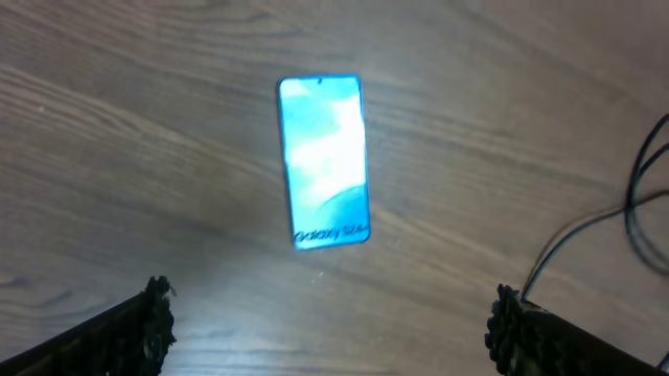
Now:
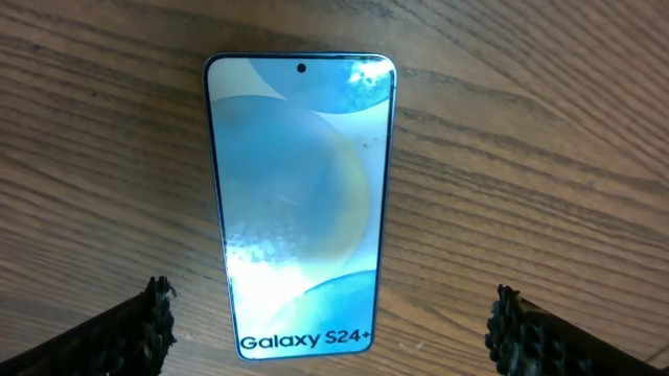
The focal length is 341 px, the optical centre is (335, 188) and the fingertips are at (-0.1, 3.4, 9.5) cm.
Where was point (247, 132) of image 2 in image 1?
[297, 112]
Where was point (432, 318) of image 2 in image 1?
[404, 222]
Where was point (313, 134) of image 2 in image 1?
[325, 110]
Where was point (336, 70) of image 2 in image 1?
[334, 82]
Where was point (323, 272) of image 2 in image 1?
[337, 187]
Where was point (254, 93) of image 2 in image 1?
[300, 94]
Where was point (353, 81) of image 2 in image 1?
[343, 86]
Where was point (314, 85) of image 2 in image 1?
[325, 89]
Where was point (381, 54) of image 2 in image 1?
[353, 74]
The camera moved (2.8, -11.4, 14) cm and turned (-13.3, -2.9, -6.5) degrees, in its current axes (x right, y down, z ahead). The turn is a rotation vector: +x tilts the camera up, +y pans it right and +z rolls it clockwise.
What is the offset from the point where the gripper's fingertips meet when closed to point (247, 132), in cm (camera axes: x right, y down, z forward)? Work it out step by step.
Match in image 1: (297, 112)
Lens distortion: small
Corrected for the turn = (297, 112) rotated by (13.3, 2.9, 6.5) degrees = (326, 20)
Shift in y = 20 - 132 = -112 px
Pixels from centre = 20 - 188 = -168 px
Depth = (focal length * move down - pixels from centre * move ahead) / shift = (341 * (-11.4) - (-168) * 14) / (-112) = (-3887.4 - (-2352)) / (-112) = -1535.4 / (-112) = 13.7 cm
Right of the camera = (x - centre x) * depth / focal length = (247 - 335) * 13.7 / 341 = -3.5 cm
Down from the camera = (y - centre y) * depth / focal length = (132 - 188) * 13.7 / 341 = -2.2 cm
Offset = (right, down, depth) - fingertips = (-3.5, -2.2, 13.7) - (-0.1, 3.4, 9.5) = (-3.4, -5.6, 4.2) cm
Between the fingers? no
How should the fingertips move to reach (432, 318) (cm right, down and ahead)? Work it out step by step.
Match in image 1: (404, 222)
Lens distortion: small
Corrected for the turn = (404, 222) rotated by (13.3, 2.9, 6.5) degrees = (422, 151)
Shift in y = 151 - 318 = -167 px
Pixels from centre = 151 - 188 = -37 px
Depth = (focal length * move down - pixels from centre * move ahead) / shift = (341 * (-11.4) - (-37) * 14) / (-167) = (-3887.4 - (-518)) / (-167) = -3369.4 / (-167) = 20.2 cm
Right of the camera = (x - centre x) * depth / focal length = (432 - 335) * 20.2 / 341 = 5.7 cm
Down from the camera = (y - centre y) * depth / focal length = (318 - 188) * 20.2 / 341 = 7.7 cm
Offset = (right, down, depth) - fingertips = (5.7, 7.7, 20.2) - (-0.1, 3.4, 9.5) = (5.8, 4.3, 10.7) cm
Between the fingers? no
